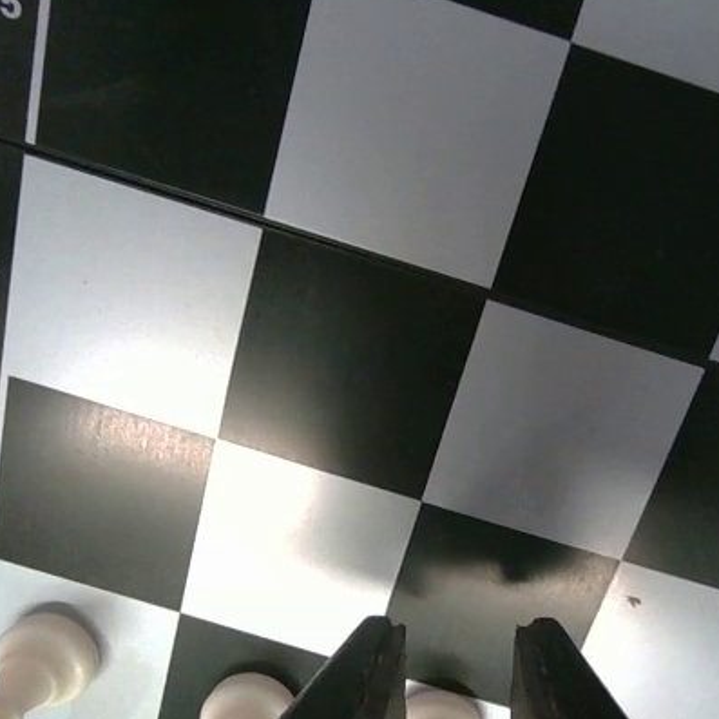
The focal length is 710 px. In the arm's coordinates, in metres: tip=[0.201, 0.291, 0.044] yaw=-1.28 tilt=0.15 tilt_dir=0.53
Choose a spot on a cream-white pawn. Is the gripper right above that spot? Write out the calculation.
Cream-white pawn: at (44, 658)
Where the gripper would land: (469, 595)
Error right in the image ≈ -0.066 m
Error up in the image ≈ -0.010 m
Image right, in the arm's axes = (cos(yaw), sin(yaw)) = (cos(-1.28), sin(-1.28)) = (0.287, -0.958)
Image up, in the arm's axes = (-sin(yaw), cos(yaw)) = (0.958, 0.287)
Move = error right · image right + error up · image up = -0.066 · (0.287, -0.958) + (-0.010) · (0.958, 0.287) = (-0.029, 0.060) m
New position = tip + move = (0.201, 0.291) + (-0.029, 0.060) = (0.172, 0.351) m
Distance to move = √((-0.029)² + 0.060²) = 0.067 m
Lined up (within 0.02 m)? 0.067 ≥ 0.02, so no
